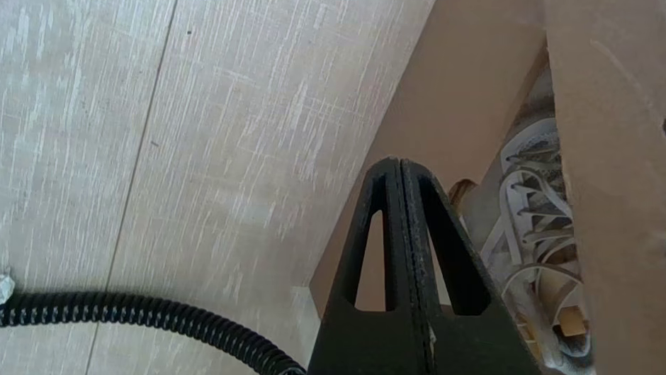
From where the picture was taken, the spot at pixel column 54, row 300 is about 331 mm away.
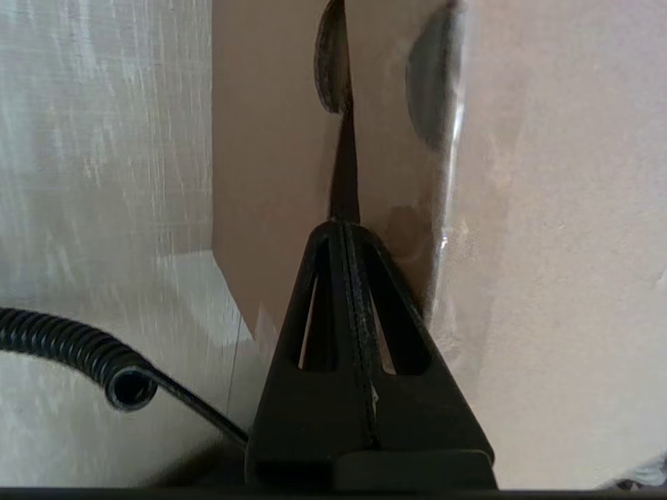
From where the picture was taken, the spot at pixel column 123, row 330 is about 312 mm away.
